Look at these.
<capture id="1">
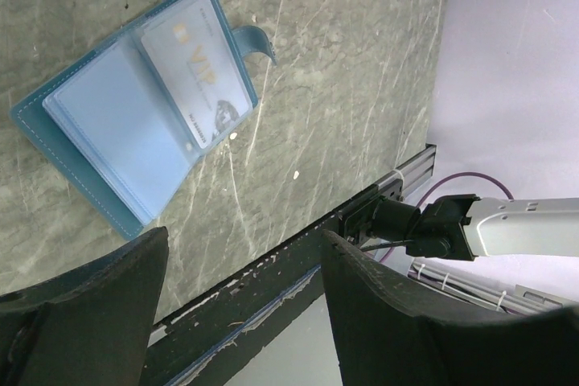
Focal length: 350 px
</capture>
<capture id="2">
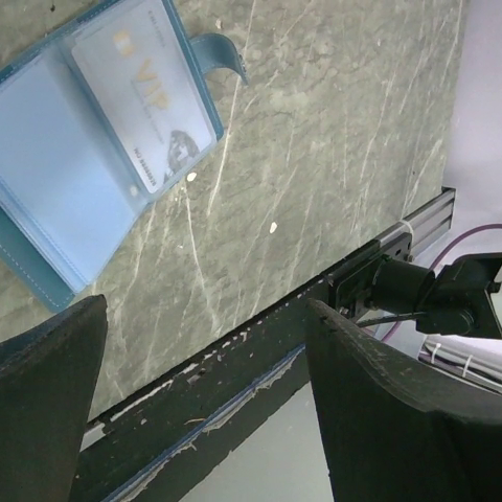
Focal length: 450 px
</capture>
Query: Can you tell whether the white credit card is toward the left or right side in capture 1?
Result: left
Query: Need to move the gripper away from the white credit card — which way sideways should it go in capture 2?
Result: right
